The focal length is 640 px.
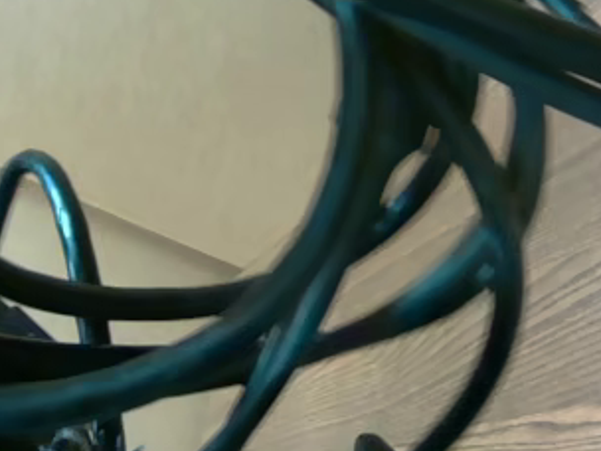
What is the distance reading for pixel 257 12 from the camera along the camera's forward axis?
69.1 cm

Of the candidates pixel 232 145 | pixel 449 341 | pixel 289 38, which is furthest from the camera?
pixel 232 145

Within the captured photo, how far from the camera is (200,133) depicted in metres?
0.867

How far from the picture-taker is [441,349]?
2.044 feet

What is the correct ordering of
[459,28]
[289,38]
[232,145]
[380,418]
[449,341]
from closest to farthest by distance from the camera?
[459,28] → [449,341] → [380,418] → [289,38] → [232,145]

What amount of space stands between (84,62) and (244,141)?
232 millimetres

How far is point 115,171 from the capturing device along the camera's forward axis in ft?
3.183

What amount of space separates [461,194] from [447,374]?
191 millimetres

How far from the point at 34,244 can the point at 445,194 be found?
2.261ft

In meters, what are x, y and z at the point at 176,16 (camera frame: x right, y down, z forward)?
(-0.139, -0.233, 0.707)

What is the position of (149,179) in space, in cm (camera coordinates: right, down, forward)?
(-23.4, -7.2, 97.2)

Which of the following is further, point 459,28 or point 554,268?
point 554,268

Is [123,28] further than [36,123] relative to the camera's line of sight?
No

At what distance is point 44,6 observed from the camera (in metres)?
0.720

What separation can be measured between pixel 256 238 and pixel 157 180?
19.7 centimetres

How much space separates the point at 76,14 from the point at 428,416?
0.577 m

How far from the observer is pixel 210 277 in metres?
1.192

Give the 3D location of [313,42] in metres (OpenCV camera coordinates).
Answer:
(0.012, -0.202, 0.715)

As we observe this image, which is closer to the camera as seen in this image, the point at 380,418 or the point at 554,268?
the point at 554,268

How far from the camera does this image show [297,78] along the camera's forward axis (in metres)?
0.761

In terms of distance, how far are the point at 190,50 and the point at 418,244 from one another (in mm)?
343

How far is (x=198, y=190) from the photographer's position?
3.214ft

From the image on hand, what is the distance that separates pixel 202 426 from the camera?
3.497 feet
